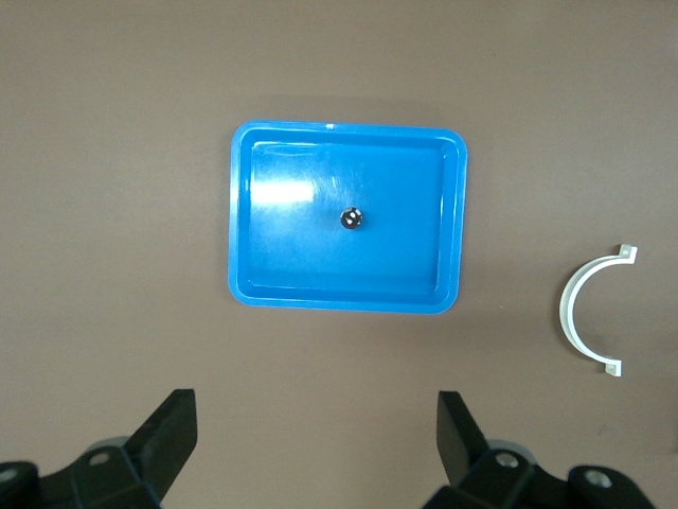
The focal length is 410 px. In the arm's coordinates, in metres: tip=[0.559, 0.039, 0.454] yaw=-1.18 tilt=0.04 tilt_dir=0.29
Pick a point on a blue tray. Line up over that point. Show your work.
Blue tray: pixel (346, 212)
Spot straight below the gripper: (335, 285)
Offset right in the picture ~ 0.019 m
Offset up in the picture ~ 0.106 m
Picture right, in the arm's axes = (cos(yaw), sin(yaw)) = (cos(-1.18), sin(-1.18)) = (0.381, -0.925)
Picture up, in the arm's axes = (-sin(yaw), cos(yaw)) = (0.925, 0.381)
Move = offset right * picture right + offset up * picture up = 0.019 * (0.381, -0.925) + 0.106 * (0.925, 0.381) = (0.105, 0.023) m
Target = tip + move = (0.559, 0.039) + (0.105, 0.023) = (0.664, 0.062) m
Length of the move = sqrt(0.105**2 + 0.023**2) = 0.107 m
Lined up before moving (within 0.02 m)? 0.107 >= 0.02, so no
